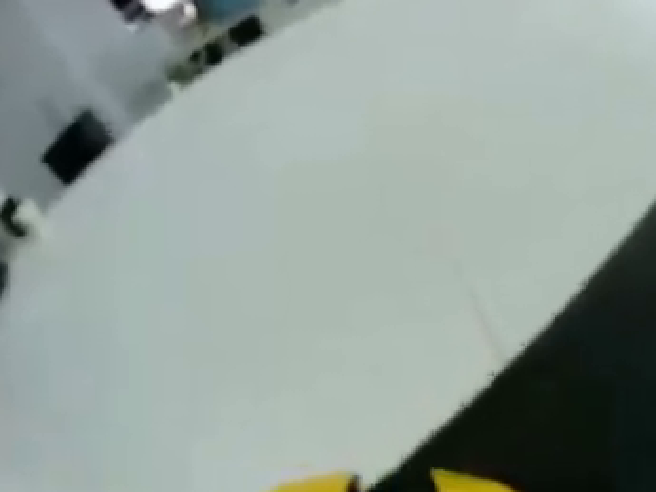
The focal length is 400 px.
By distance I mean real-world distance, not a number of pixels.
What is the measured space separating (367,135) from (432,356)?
17.8cm

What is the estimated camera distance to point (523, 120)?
0.212 meters

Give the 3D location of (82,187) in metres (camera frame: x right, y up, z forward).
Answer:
(-0.567, 0.153, 0.806)

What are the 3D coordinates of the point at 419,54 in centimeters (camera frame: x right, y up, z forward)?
(7.9, 18.4, 34.7)

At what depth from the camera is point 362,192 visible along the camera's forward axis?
0.766 feet

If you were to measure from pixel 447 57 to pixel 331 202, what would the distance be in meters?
0.186

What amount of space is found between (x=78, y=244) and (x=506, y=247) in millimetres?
563

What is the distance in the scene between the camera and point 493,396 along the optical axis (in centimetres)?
11.7

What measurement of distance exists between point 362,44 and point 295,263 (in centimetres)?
34.1

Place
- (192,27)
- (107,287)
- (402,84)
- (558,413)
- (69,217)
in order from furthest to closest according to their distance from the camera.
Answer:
(192,27) > (69,217) > (107,287) > (402,84) > (558,413)

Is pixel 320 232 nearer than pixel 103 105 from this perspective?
Yes

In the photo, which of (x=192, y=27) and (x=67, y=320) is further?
(x=192, y=27)

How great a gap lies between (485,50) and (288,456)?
0.331 m

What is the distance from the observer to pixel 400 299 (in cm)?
16.9

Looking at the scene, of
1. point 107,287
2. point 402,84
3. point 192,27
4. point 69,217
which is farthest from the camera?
point 192,27

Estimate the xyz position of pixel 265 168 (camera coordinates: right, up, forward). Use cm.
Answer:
(-5.1, 6.3, 31.9)

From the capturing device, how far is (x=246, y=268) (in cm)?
24.0

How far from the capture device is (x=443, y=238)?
0.180 m

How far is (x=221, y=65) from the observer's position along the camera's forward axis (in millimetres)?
812

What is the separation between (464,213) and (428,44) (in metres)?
0.254

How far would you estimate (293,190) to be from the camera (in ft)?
0.894

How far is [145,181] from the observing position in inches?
19.39

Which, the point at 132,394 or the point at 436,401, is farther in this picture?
the point at 132,394
